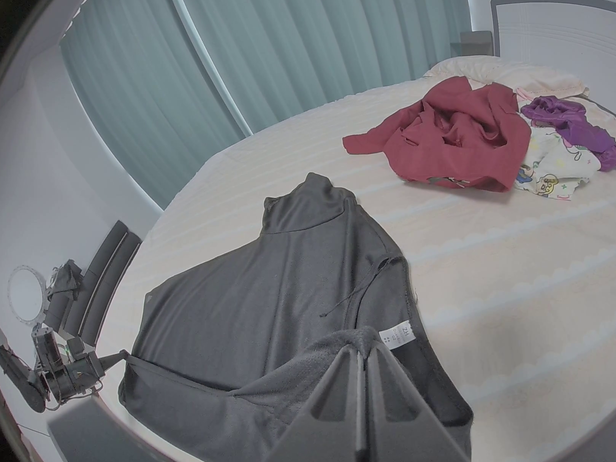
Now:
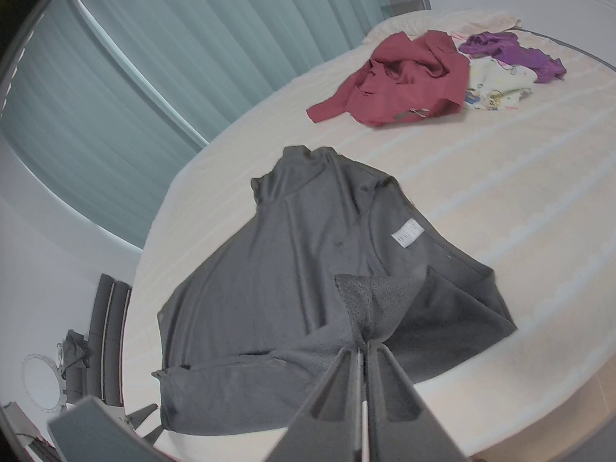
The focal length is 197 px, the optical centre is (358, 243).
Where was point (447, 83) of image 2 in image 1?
[499, 158]
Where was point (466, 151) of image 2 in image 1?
[498, 246]
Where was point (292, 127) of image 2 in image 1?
[327, 150]
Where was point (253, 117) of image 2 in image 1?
[298, 124]
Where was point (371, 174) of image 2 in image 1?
[383, 243]
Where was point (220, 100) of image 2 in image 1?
[274, 97]
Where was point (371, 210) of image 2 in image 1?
[368, 290]
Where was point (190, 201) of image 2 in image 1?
[213, 190]
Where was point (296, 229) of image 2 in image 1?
[287, 277]
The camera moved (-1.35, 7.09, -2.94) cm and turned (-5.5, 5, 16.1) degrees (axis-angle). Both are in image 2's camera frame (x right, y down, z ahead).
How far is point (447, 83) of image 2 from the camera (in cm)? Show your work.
In image 1: (499, 158)
Lens distortion: too large to triangulate
Estimated depth ~ 22.0 cm
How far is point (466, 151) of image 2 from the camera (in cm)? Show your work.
In image 1: (498, 246)
Lens distortion: too large to triangulate
Estimated depth ~ 24.4 cm
